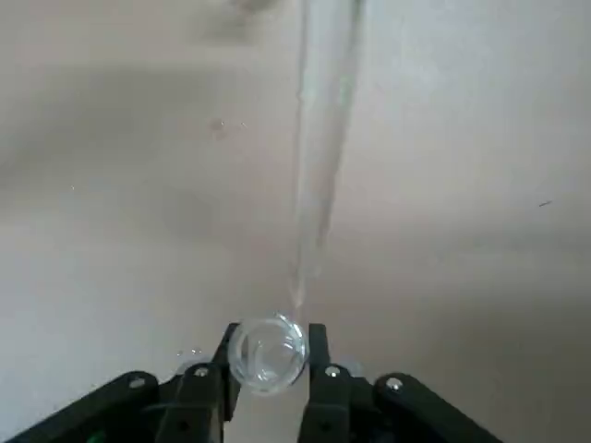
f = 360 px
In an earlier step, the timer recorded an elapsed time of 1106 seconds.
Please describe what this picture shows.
A black two-fingered gripper holds a small, clear, round container beneath a transparent, tapering shape that resembles a stream of water, above a smooth, pale greyish-beige surface.

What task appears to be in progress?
Apparently filling or rinsing a small container

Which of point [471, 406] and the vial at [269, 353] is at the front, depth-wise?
vial at [269, 353]

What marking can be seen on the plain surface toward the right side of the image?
There is a short, thin, dark mark on the surface.

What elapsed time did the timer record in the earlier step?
1106 seconds

